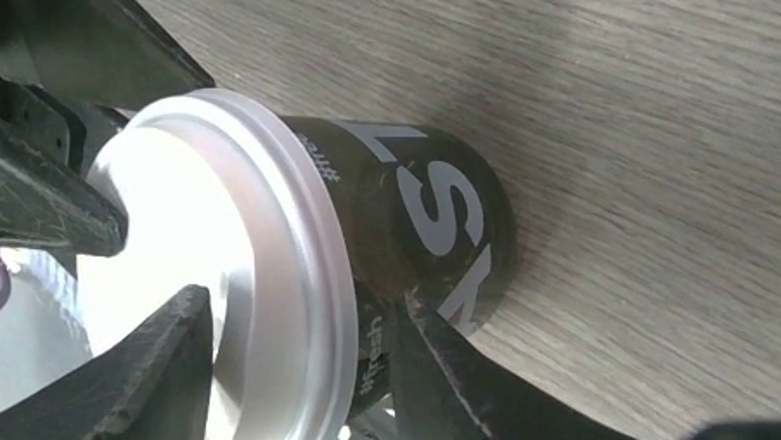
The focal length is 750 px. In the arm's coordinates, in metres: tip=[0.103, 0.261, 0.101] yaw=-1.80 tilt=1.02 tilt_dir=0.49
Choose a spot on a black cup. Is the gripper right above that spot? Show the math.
Black cup: at (418, 193)
Spot straight below the gripper: (299, 311)
Offset right in the image: about -0.005 m (measured in the arm's xy plane; from this camera angle, the point appears right of the landing spot)
Offset up in the image: about 0.019 m
Image right, in the arm's axes = (cos(yaw), sin(yaw)) = (cos(-1.80), sin(-1.80)) = (-0.227, -0.974)
Image up, in the arm's axes = (-sin(yaw), cos(yaw)) = (0.974, -0.227)
Move = offset right * image right + offset up * image up = -0.005 * (-0.227, -0.974) + 0.019 * (0.974, -0.227) = (0.020, 0.001) m
New position = tip + move = (0.103, 0.261) + (0.020, 0.001) = (0.123, 0.262) m
Length of the move = sqrt(0.020^2 + 0.001^2) = 0.02002 m
Lined up (within 0.02 m)? 0.02002 >= 0.02, so no
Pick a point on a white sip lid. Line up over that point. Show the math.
White sip lid: at (203, 168)
Spot straight below the gripper: (299, 311)
Offset right in the image: about -0.016 m
Offset up in the image: about 0.028 m
Image right, in the arm's axes = (cos(yaw), sin(yaw)) = (cos(-1.80), sin(-1.80)) = (-0.227, -0.974)
Image up, in the arm's axes = (-sin(yaw), cos(yaw)) = (0.974, -0.227)
Move = offset right * image right + offset up * image up = -0.016 * (-0.227, -0.974) + 0.028 * (0.974, -0.227) = (0.031, 0.009) m
New position = tip + move = (0.103, 0.261) + (0.031, 0.009) = (0.134, 0.270) m
Length of the move = sqrt(0.031^2 + 0.009^2) = 0.032 m
Lined up before moving (within 0.02 m)? 0.032 >= 0.02, so no
